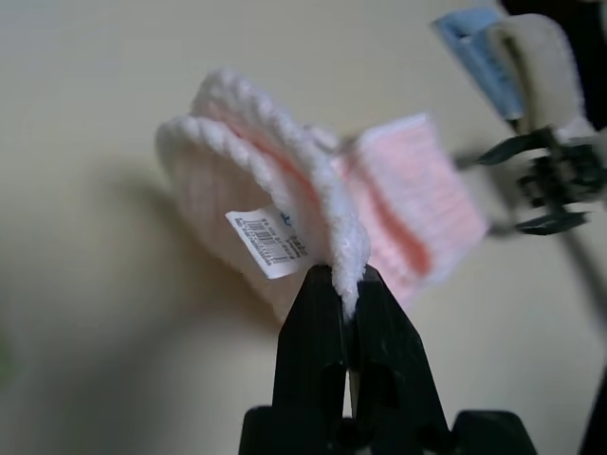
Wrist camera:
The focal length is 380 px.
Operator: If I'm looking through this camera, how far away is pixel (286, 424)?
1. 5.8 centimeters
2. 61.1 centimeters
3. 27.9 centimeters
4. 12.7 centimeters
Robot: 1.
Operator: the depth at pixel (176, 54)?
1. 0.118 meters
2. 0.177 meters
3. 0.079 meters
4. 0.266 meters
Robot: 4.
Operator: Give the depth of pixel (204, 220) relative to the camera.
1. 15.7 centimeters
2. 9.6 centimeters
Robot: 1.
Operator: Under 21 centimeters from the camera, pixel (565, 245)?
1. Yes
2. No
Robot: 2.
